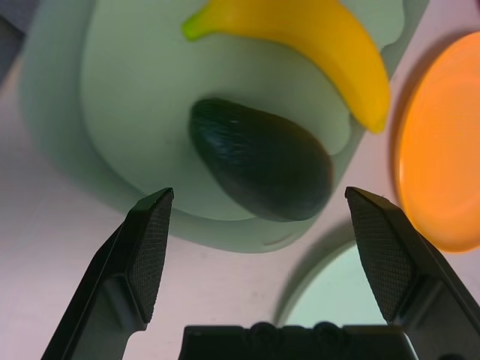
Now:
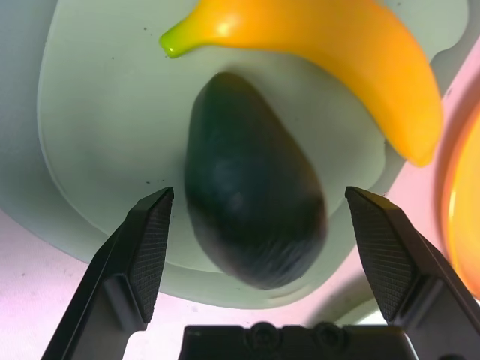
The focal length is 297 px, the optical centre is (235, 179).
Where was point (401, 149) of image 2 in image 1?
[362, 120]
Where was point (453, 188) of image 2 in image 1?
[401, 152]
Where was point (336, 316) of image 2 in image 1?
[317, 260]
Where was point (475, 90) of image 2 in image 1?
[413, 77]
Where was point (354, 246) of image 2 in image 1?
[329, 200]
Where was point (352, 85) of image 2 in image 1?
[325, 67]
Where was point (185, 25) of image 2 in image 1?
[201, 16]
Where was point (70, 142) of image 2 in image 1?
[103, 108]
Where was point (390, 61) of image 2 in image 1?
[351, 48]
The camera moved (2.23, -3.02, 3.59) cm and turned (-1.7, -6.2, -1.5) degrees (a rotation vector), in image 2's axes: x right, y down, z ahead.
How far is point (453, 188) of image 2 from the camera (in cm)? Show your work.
Match in image 1: (401, 152)
Lens distortion: small
Without the rotation = (401, 152) rotated by (1.7, 6.2, 1.5) degrees = (448, 146)
Parallax in y = 146 - 188 = -42 px
Pixels from centre = 146 - 179 = -33 px
Depth = (focal length * move down - pixels from centre * move ahead) / parallax = (297 * (-3.02) - (-33) * 3.59) / (-42) = (-896.94 - (-118.47)) / (-42) = -778.47 / (-42) = 18.5 cm
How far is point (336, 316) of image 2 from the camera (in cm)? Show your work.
Match in image 1: (317, 260)
Lens distortion: small
Without the rotation = (317, 260) rotated by (1.7, 6.2, 1.5) degrees = (350, 256)
Parallax in y = 256 - 316 = -60 px
Pixels from centre = 256 - 179 = 77 px
Depth = (focal length * move down - pixels from centre * move ahead) / parallax = (297 * (-3.02) - 77 * 3.59) / (-60) = (-896.94 - 276.43) / (-60) = -1173.37 / (-60) = 19.6 cm
